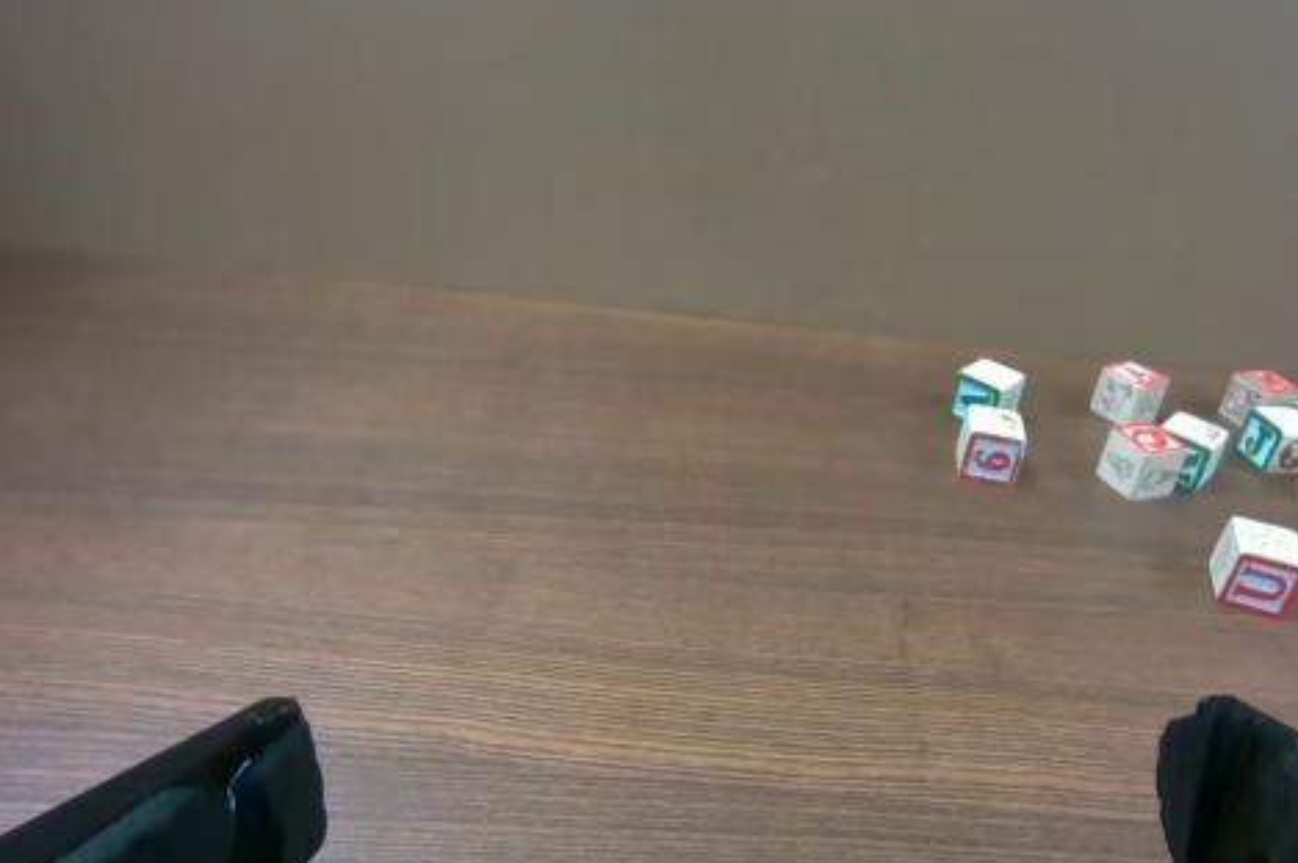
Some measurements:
Q1. Before I do anything, I need to know how wide the pale cube at (1144, 452) is.
A1. About 0.039 metres

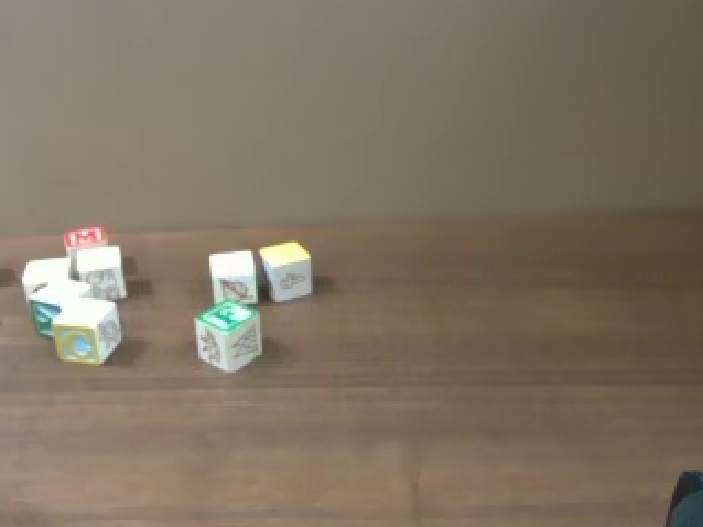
Q2. Before I do anything, I need to know how wide the P-faced cube at (228, 325) is.
A2. About 0.039 metres

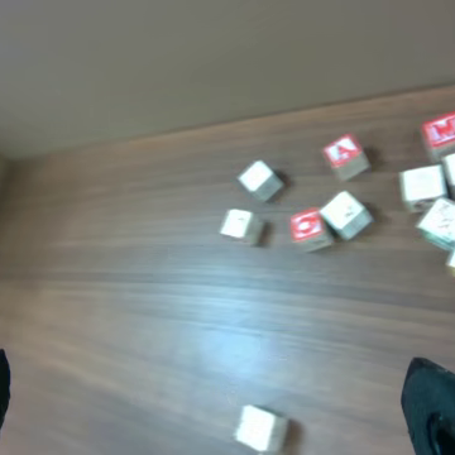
Q3. Before I do anything, I need to know how wide the pale block at (345, 214) is.
A3. About 0.041 metres

